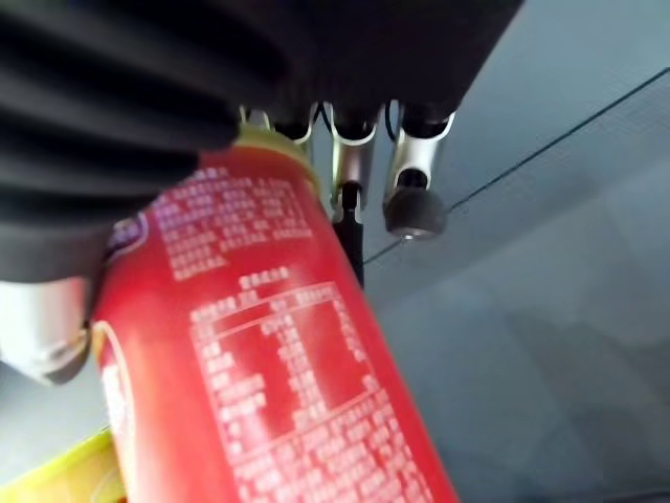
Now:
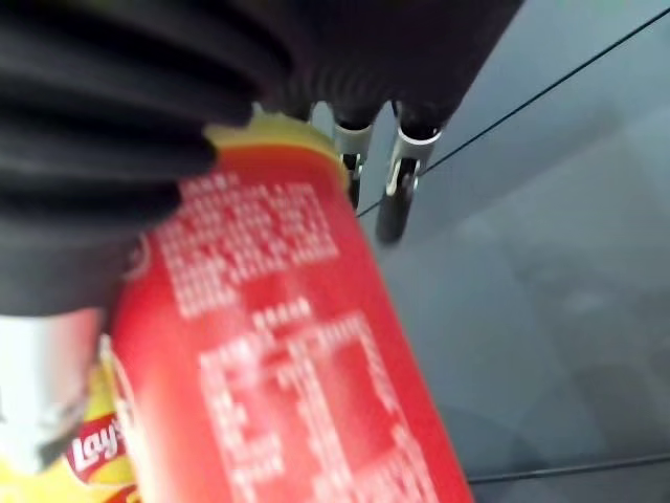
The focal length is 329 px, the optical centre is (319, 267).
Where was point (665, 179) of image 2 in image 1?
[643, 246]
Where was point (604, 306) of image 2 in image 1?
[594, 360]
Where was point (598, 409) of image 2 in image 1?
[594, 454]
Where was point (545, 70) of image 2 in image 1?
[527, 146]
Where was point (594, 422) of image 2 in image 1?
[591, 467]
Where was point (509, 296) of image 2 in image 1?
[506, 349]
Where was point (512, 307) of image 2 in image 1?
[509, 360]
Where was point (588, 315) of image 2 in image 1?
[581, 368]
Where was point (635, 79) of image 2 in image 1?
[611, 155]
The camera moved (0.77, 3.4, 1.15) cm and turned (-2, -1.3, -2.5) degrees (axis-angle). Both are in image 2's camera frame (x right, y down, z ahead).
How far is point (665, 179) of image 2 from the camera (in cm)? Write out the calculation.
In image 1: (643, 246)
Lens distortion: small
Corrected for the turn = (643, 246) rotated by (2, 1.3, 2.5) degrees = (660, 249)
Disparity in y = 249 - 179 = 70 px
Pixels from centre = 249 - 267 = -18 px
Depth = (focal length · move down - pixels from centre · move ahead) / disparity = (329 · 3.4 - (-18) · 1.15) / 70 = (1118.6 - (-20.7)) / 70 = 1139.3 / 70 = 16.3 cm
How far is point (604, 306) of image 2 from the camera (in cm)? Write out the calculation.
In image 1: (594, 360)
Lens distortion: small
Corrected for the turn = (594, 360) rotated by (2, 1.3, 2.5) degrees = (600, 362)
Disparity in y = 362 - 306 = 56 px
Pixels from centre = 362 - 267 = 95 px
Depth = (focal length · move down - pixels from centre · move ahead) / disparity = (329 · 3.4 - 95 · 1.15) / 56 = (1118.6 - 109.25) / 56 = 1009.35 / 56 = 18.0 cm
